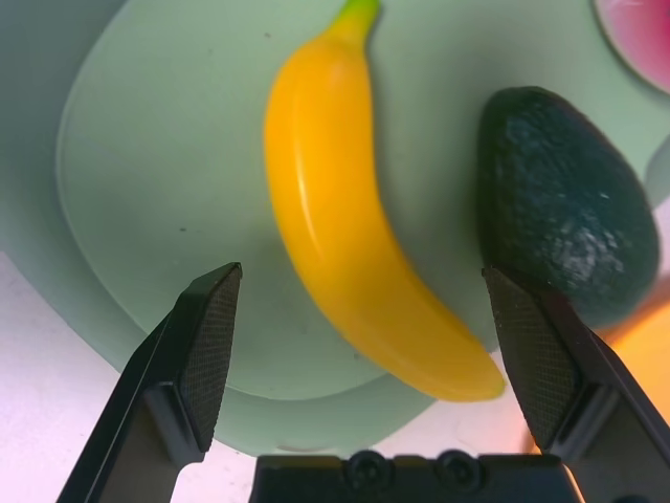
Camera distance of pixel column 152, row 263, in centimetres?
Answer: 15.9 cm
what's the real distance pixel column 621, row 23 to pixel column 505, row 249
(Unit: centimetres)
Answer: 10.8 cm
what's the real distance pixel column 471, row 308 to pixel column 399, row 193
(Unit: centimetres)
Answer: 6.6 cm
